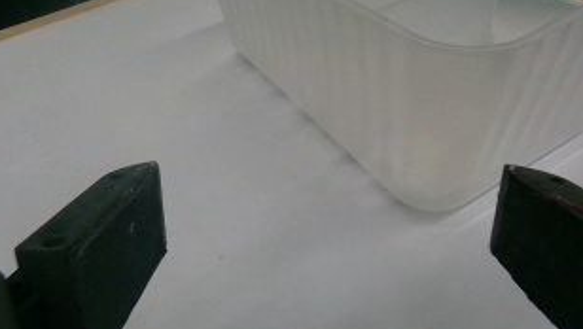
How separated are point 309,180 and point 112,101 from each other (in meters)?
0.162

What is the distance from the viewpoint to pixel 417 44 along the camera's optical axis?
128 millimetres

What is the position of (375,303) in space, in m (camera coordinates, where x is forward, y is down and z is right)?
(0.166, 0.056, 0.034)

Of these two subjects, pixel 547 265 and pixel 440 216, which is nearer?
pixel 547 265

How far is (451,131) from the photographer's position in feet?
0.477

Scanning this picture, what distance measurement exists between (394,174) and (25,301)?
0.499 feet

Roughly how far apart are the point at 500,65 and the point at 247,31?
182 mm

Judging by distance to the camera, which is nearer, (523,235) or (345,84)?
(523,235)

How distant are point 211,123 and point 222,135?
14mm

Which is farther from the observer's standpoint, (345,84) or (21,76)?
(21,76)

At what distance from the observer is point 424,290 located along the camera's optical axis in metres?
0.168

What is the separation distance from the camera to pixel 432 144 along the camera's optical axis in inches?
6.05

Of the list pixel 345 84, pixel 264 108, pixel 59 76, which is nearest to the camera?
pixel 345 84

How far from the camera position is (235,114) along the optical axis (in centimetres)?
26.3

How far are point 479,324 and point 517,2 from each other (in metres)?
0.183

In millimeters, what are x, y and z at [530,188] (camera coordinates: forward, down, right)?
(85, 5, 49)

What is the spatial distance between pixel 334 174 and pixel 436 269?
0.070 m

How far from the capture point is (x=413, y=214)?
0.195m

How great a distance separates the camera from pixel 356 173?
0.712ft

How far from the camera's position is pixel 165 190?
223mm

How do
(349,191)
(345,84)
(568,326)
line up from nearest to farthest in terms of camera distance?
(568,326) < (345,84) < (349,191)

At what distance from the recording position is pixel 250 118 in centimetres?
25.9

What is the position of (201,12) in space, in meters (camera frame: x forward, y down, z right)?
(0.375, -0.140, -0.083)
